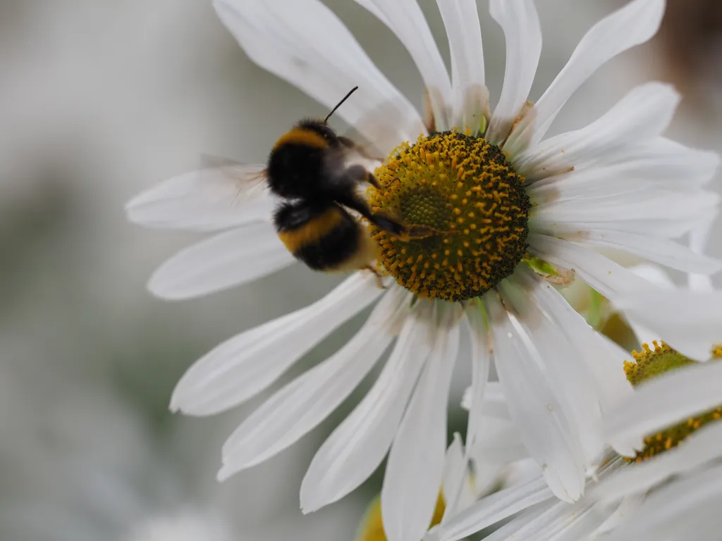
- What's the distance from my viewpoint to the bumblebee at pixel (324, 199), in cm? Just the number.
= 11.7
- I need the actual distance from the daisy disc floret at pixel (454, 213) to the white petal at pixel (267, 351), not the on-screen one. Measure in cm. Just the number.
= 2.7
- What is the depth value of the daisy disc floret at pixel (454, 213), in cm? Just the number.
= 11.3
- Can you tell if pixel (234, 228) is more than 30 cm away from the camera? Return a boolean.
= False
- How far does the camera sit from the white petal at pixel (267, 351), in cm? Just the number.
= 12.7
